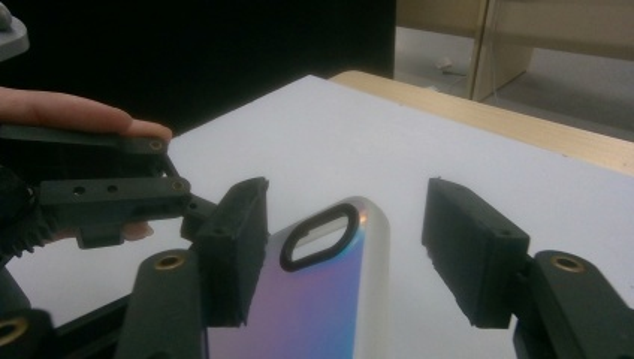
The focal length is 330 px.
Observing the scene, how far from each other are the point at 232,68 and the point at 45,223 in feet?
3.751

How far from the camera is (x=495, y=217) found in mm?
71

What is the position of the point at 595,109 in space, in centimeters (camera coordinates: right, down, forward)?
(132.7, -33.3, 153.6)

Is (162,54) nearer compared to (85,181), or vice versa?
(85,181)

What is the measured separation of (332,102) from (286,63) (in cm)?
95.9

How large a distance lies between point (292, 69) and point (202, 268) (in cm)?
141.1

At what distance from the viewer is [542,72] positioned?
1.896 m

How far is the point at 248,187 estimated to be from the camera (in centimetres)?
9.6

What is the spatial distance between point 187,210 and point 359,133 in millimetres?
297

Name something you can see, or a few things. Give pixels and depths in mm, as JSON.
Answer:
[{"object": "case", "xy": [329, 298], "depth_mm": 80}]

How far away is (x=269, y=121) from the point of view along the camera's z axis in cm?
45.2

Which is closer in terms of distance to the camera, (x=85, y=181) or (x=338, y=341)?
(x=338, y=341)

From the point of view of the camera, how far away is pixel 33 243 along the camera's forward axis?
112 millimetres

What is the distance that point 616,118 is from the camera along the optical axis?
1.460 metres

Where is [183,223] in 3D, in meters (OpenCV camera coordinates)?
(-0.056, 0.018, 0.135)

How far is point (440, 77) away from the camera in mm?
2008

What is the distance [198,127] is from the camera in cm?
46.6
